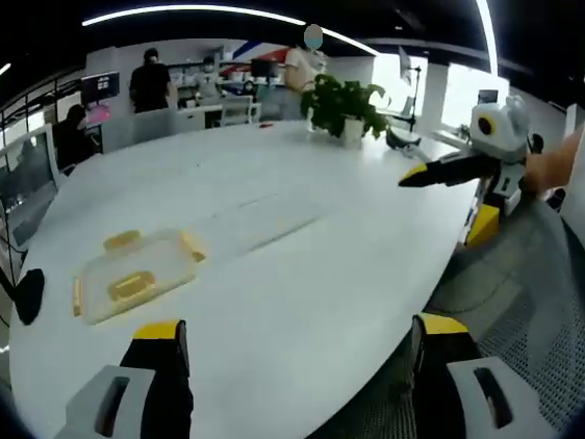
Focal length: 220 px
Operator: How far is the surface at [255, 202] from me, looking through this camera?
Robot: It's roughly 401mm from the lens.
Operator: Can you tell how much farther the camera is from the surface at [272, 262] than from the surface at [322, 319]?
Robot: Approximately 68mm.
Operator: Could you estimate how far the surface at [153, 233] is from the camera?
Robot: 303mm from the camera.
